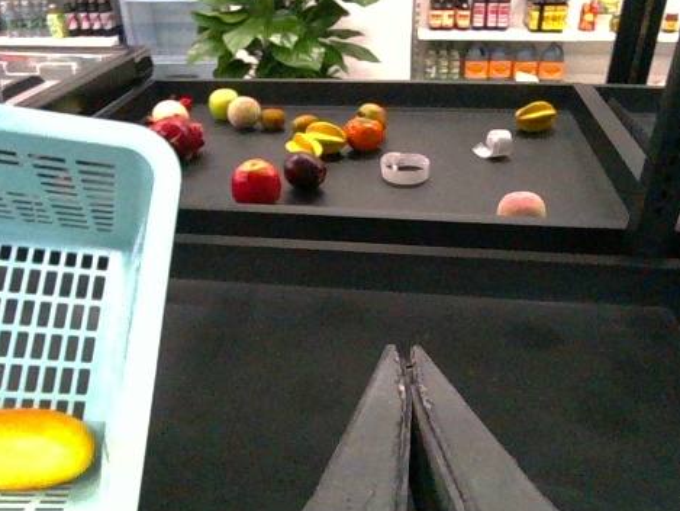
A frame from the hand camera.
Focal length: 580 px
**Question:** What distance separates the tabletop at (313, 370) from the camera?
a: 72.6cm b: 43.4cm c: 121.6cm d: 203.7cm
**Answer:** a: 72.6cm

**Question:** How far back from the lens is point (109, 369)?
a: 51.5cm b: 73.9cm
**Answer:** a: 51.5cm

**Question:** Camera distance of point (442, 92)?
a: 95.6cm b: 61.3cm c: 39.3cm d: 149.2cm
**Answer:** d: 149.2cm

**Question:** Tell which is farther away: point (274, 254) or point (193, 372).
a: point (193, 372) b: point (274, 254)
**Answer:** b: point (274, 254)

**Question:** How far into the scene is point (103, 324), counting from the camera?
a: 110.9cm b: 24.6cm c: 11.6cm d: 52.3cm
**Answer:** d: 52.3cm

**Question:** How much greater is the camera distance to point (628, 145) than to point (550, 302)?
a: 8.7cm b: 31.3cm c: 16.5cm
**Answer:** b: 31.3cm

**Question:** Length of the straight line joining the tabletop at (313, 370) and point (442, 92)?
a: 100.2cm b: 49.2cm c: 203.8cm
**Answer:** a: 100.2cm

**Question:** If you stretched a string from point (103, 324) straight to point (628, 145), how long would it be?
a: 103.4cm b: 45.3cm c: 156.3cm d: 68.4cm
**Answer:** a: 103.4cm

